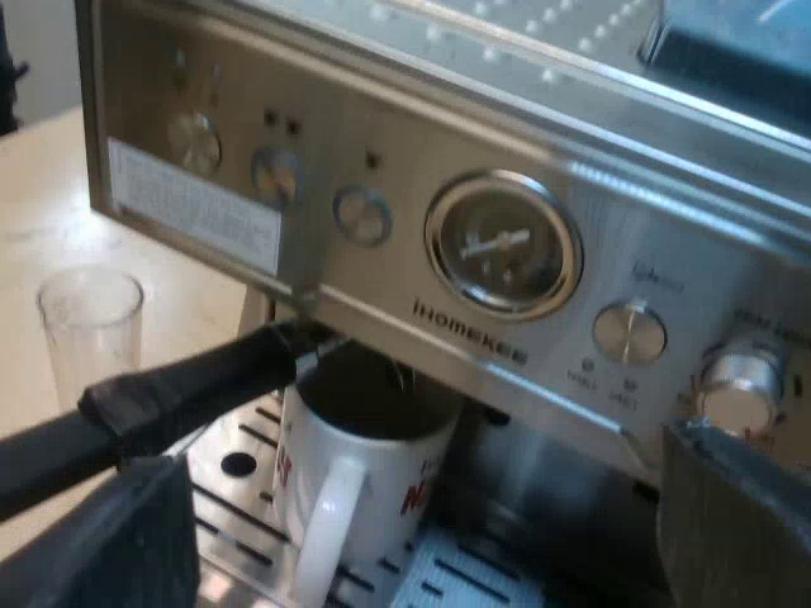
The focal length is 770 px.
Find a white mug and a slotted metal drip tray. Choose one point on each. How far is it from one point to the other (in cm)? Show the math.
White mug: at (364, 440), depth: about 32.7 cm
Slotted metal drip tray: at (446, 569), depth: about 39.6 cm
Gap in the image plane: about 8.5 cm
Depth gap = 39.6 - 32.7 = 6.9 cm
Straight-line distance = sqrt(gap in the image plane^2 + depth gap^2) = sqrt(8.5^2 + 6.9^2) = 10.9 cm
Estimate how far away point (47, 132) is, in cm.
72.5
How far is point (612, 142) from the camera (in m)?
0.193
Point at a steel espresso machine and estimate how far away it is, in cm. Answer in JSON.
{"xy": [541, 199], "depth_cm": 20.4}
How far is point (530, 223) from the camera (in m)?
0.211
